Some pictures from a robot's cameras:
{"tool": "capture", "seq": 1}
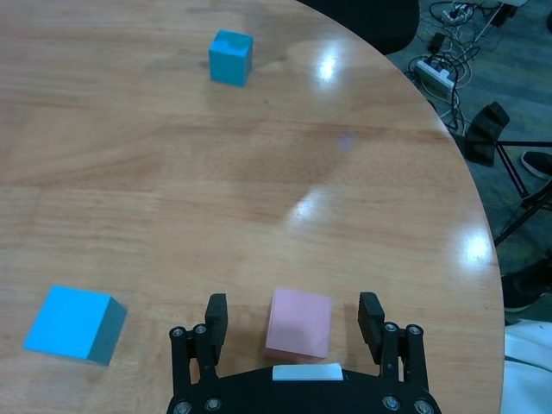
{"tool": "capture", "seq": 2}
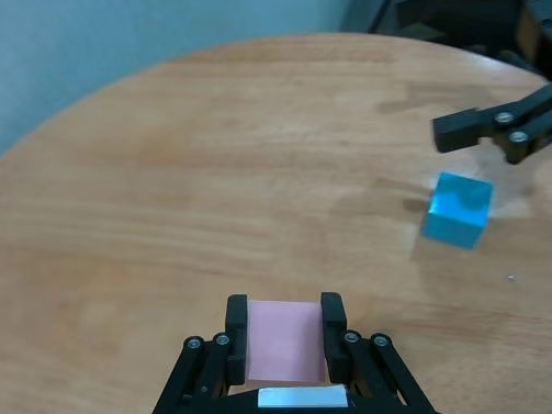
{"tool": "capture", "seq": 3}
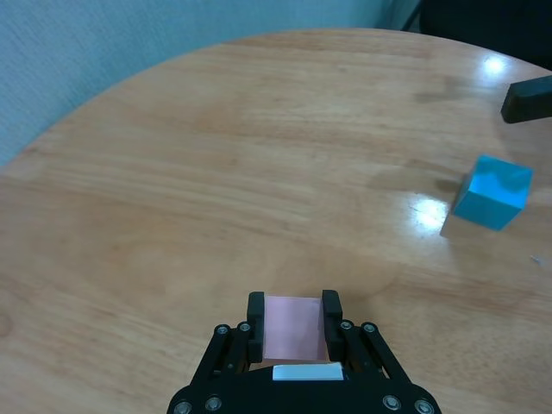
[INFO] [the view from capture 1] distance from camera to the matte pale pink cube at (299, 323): 16.6 cm
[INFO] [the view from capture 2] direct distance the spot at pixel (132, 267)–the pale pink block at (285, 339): 16.1 cm
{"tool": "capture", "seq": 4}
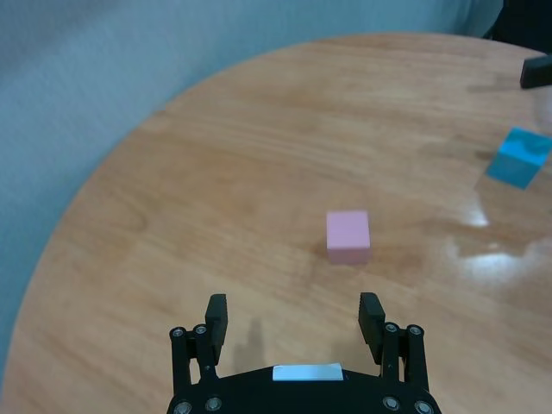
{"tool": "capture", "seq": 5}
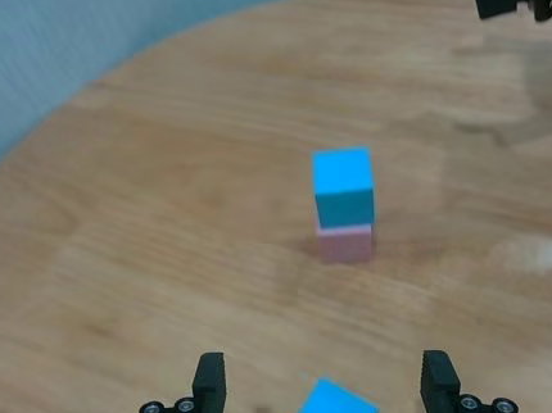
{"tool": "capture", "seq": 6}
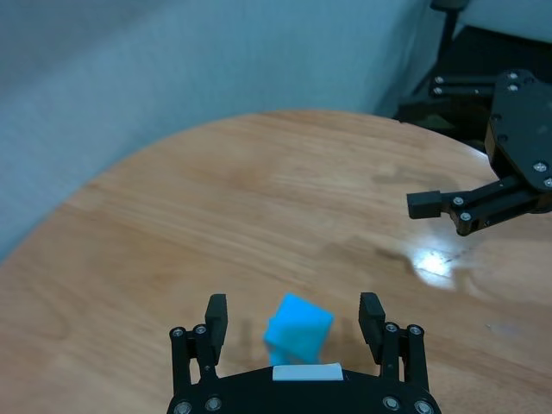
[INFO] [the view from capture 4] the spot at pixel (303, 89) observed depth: 38.4 cm
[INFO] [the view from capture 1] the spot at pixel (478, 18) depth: 187.5 cm
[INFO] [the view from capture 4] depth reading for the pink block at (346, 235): 24.5 cm
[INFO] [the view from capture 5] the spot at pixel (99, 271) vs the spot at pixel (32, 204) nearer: The spot at pixel (99, 271)
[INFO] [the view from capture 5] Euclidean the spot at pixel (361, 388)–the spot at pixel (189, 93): 28.2 cm
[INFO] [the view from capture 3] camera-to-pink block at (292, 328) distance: 16.0 cm
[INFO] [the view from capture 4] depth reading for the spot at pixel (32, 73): 30.5 cm
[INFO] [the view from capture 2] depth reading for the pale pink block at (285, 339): 16.3 cm
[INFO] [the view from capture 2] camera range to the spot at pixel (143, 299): 27.6 cm
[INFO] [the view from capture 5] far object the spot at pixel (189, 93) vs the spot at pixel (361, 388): The spot at pixel (189, 93)
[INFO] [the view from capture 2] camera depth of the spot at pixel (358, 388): 13.8 cm
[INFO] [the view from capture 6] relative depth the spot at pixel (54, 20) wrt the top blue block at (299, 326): 9.8 cm
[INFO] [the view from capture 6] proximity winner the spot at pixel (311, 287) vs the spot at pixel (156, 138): The spot at pixel (311, 287)
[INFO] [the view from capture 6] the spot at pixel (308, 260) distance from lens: 30.4 cm
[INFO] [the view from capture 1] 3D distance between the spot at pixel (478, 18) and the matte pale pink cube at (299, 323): 234.4 cm
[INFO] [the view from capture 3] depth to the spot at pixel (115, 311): 22.3 cm
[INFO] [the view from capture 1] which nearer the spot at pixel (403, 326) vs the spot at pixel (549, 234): The spot at pixel (403, 326)
